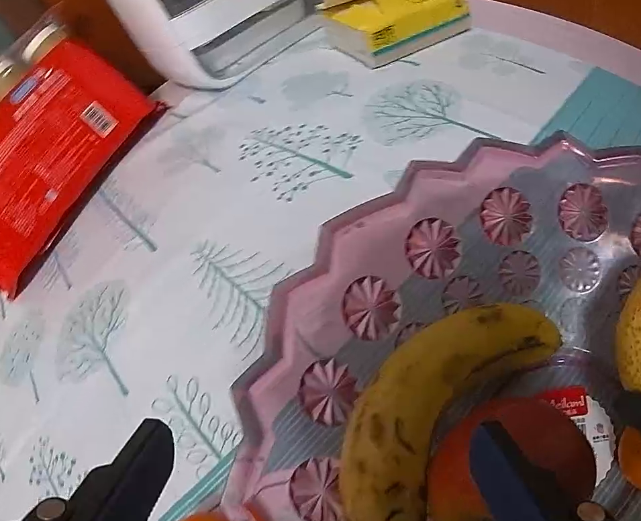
Operator: So how far is the surface at column 563, row 66 from the surface at column 525, row 440? A rough figure will do.
Robot: 36 cm.
Operator: Depth estimate for the surface at column 525, row 440, please. A rough figure will do.
Robot: 12 cm.
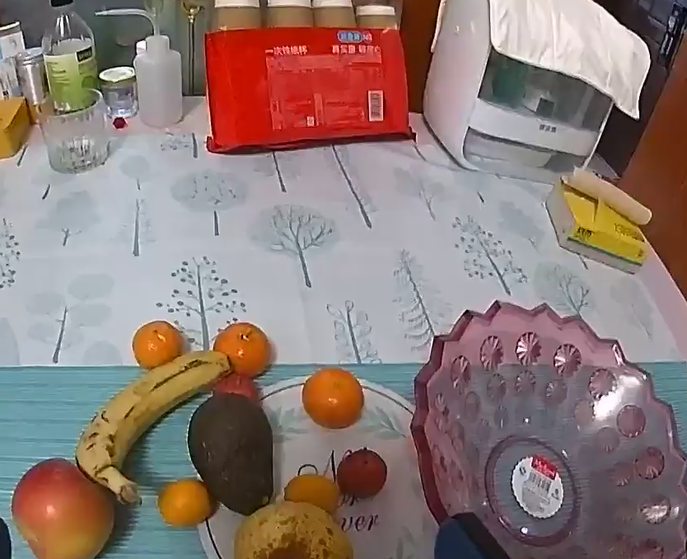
Operator: So how far is the surface at column 327, row 280 from the surface at column 647, row 399? A rough figure will do.
Robot: 33 cm.
Operator: Depth estimate for the surface at column 327, row 280, please. A rough figure will do.
Robot: 49 cm.
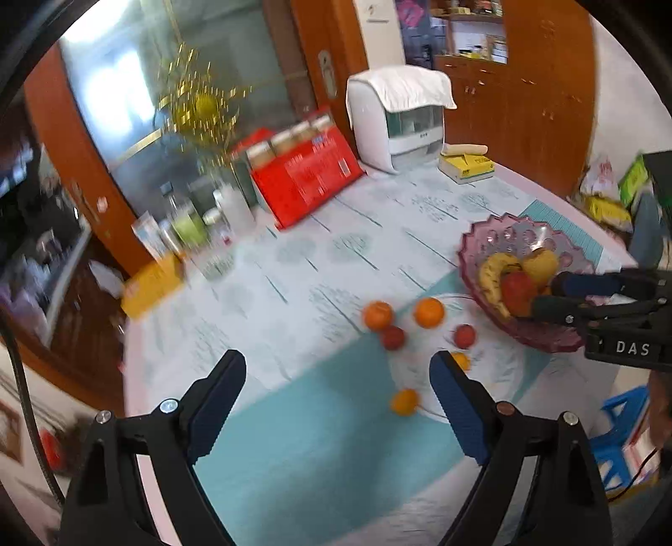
Operator: So how far is the surface at column 167, row 270 from the surface at column 217, row 316? A rough figure will do.
Robot: 20 cm.
Operator: Depth estimate for the surface at column 160, row 352, please. A rough figure will do.
Robot: 43 cm.
